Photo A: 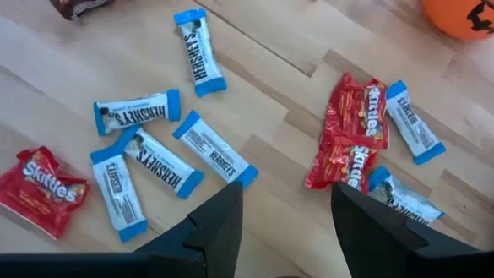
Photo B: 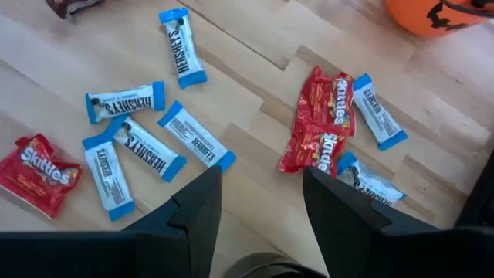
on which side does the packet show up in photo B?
left
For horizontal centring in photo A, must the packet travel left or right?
right
